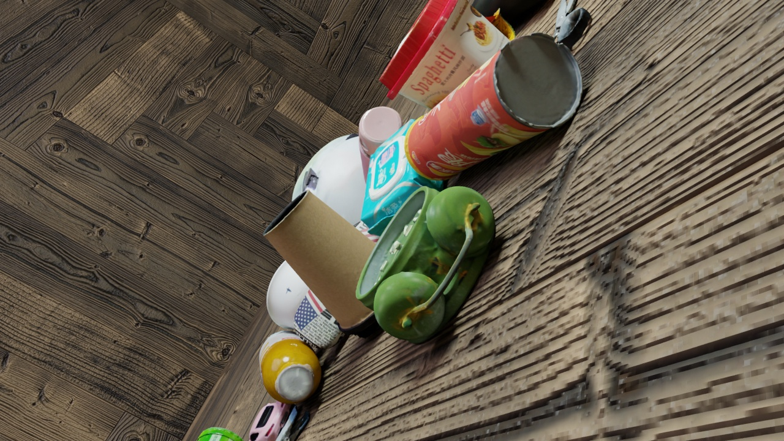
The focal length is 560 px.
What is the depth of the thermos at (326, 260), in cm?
54.4
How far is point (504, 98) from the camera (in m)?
0.452
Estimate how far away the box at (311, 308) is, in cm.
65.7
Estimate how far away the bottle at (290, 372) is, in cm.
65.8
